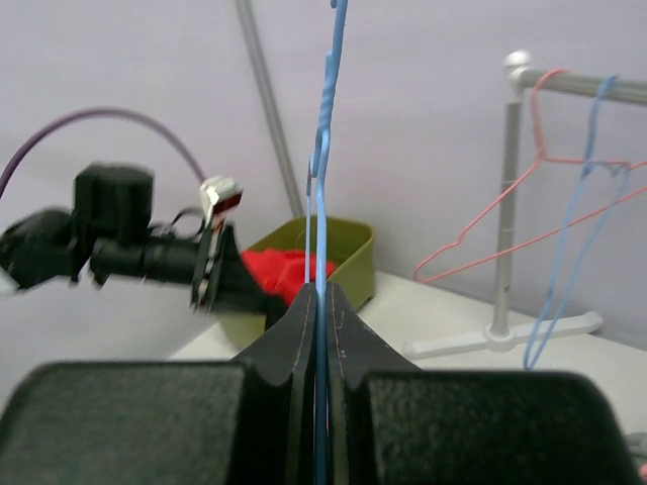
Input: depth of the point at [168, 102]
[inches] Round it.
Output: approx. 34 in
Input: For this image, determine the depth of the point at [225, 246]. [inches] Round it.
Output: approx. 18 in
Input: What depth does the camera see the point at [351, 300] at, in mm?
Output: approx. 875 mm
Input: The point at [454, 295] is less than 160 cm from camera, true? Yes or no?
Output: yes
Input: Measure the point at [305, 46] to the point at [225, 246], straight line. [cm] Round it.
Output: approx. 66 cm
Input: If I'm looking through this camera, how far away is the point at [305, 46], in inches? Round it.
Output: approx. 36 in
